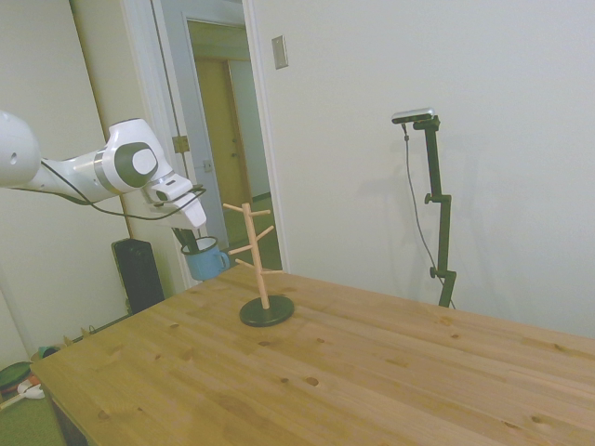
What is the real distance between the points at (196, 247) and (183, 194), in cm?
16.4
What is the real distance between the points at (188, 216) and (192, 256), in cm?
15.9
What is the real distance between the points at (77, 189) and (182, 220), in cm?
20.9
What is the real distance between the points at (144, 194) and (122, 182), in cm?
11.5
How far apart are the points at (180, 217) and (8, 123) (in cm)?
37.2
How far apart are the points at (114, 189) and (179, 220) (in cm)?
16.0
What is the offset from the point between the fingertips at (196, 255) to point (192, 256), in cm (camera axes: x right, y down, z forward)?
-0.6, 0.4, -1.1
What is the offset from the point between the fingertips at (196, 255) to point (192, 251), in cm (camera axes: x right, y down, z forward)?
-0.4, -1.1, -1.9
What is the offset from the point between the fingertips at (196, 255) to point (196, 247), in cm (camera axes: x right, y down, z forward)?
0.4, -1.9, -1.3
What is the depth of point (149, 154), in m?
0.737
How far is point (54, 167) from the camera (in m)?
0.674
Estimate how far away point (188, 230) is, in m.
0.874
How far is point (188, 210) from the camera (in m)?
0.785
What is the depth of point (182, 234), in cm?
87.3
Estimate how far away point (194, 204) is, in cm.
79.6
